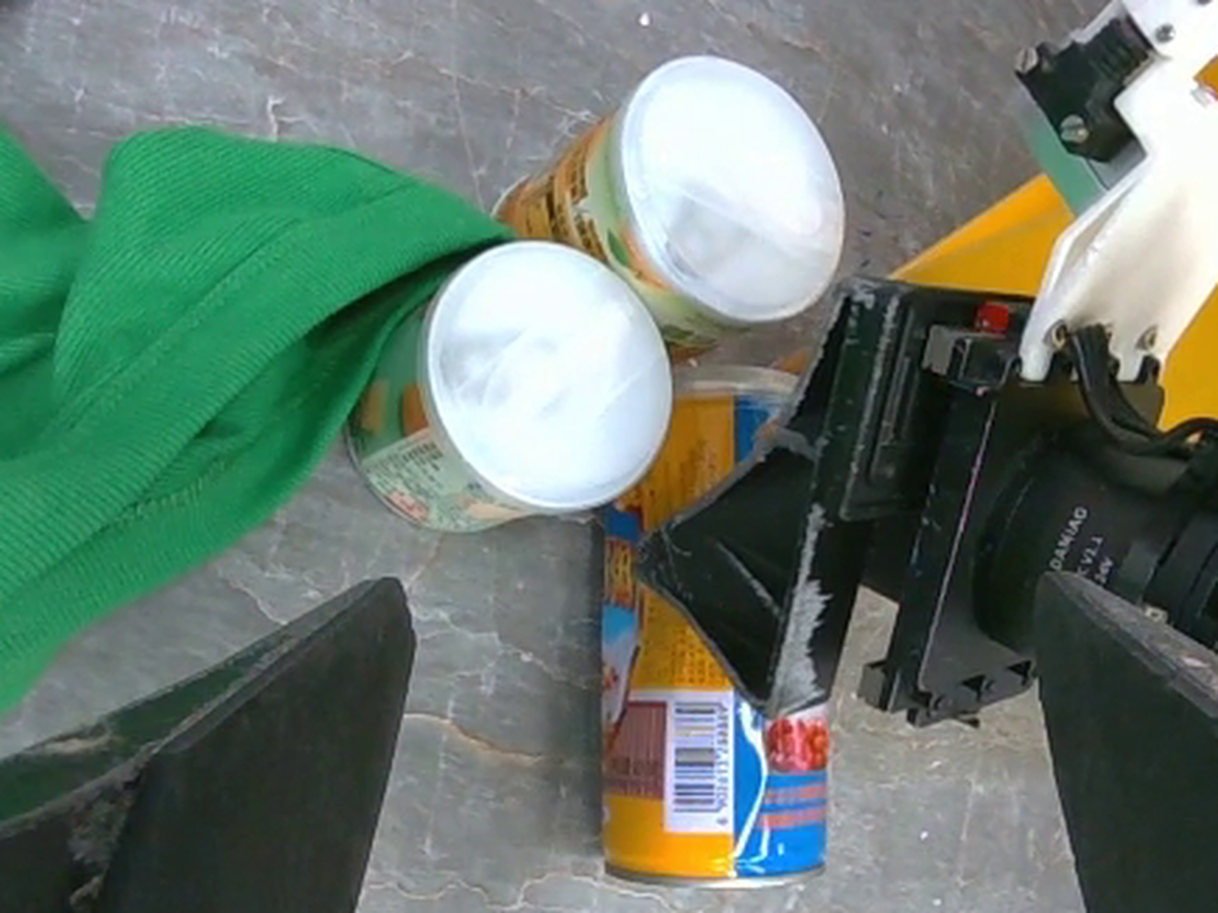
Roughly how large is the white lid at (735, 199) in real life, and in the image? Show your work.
True span: about 7.3 cm
Edges: (696, 57), (768, 319)
Span in the image = sqrt((768 - 696)^2 + (319 - 57)^2) = 272 px
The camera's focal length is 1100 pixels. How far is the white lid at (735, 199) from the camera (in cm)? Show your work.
Distance from the camera = focal length * true span / span in the image = 1100 * 7.3 / 272 = 29.5 cm
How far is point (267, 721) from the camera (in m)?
0.10
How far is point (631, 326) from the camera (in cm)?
28.5
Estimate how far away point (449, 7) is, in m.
0.35
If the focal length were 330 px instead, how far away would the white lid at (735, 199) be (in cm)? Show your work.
Distance from the camera = focal length * true span / span in the image = 330 * 7.3 / 272 = 8.9 cm
